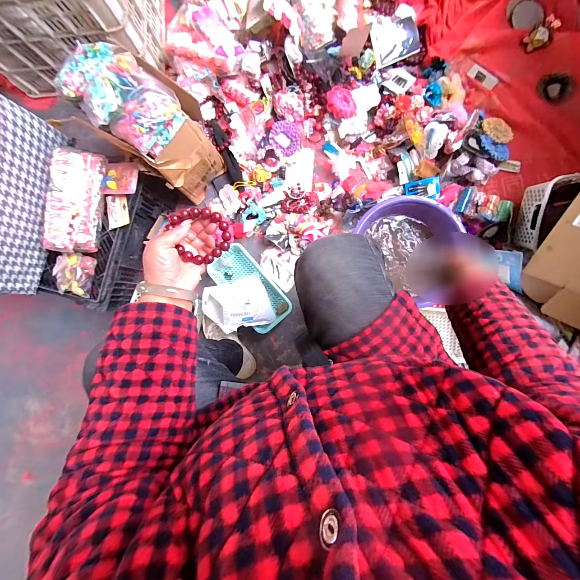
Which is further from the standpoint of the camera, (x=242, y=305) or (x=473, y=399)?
(x=242, y=305)

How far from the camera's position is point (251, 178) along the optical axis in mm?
808

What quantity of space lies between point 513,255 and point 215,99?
95.6 centimetres

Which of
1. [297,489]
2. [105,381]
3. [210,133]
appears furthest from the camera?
[210,133]

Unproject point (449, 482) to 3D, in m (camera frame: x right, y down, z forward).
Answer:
(0.092, 0.111, 0.152)

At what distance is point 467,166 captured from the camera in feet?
2.401

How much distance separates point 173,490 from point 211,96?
100.1 cm

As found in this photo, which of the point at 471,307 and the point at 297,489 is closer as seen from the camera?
the point at 297,489

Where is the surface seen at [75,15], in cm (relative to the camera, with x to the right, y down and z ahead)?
(-53.1, -68.1, 65.2)

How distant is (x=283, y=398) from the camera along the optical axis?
0.244 meters

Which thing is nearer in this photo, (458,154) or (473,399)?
(473,399)

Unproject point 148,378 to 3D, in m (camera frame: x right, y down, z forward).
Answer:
(-0.157, 0.098, 0.291)

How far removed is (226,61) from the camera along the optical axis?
2.475 feet

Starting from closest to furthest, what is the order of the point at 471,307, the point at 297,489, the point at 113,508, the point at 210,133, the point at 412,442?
1. the point at 297,489
2. the point at 412,442
3. the point at 113,508
4. the point at 471,307
5. the point at 210,133

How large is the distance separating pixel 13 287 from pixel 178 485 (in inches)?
26.37

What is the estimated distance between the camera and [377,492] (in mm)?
153

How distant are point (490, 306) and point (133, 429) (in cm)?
50.0

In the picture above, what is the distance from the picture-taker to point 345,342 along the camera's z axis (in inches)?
13.70

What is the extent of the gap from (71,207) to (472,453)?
79.2cm

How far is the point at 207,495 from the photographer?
0.599 feet

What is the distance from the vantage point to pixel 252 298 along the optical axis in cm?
73.7

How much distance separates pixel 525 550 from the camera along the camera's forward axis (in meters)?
0.123

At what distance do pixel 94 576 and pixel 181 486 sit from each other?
0.209 feet
